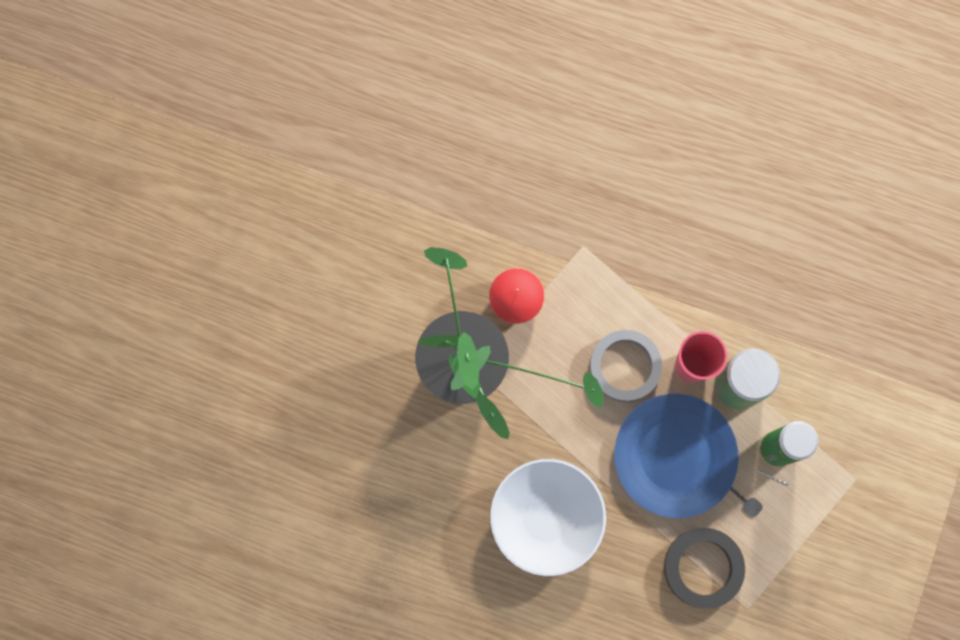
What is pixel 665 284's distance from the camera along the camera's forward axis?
2845 mm

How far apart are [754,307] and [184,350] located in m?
1.37

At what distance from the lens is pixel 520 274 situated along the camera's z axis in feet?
6.20

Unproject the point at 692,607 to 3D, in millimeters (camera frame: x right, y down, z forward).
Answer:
(304, 411, 1873)

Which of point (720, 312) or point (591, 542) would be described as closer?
point (591, 542)

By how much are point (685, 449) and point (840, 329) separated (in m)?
1.05

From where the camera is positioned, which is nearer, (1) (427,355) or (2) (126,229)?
(1) (427,355)

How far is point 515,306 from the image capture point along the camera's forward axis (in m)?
1.88

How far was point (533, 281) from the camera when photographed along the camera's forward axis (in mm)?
1891

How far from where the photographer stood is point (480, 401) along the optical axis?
1735 mm

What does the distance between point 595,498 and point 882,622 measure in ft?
1.47

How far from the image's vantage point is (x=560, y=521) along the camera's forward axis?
1.89m

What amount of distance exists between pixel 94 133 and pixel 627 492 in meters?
0.97

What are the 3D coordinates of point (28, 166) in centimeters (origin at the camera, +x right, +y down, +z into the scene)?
(-68.7, -23.3, 199.1)

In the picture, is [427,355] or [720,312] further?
[720,312]

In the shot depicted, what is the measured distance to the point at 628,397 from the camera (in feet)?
6.24

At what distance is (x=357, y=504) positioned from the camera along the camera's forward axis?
189.9 cm
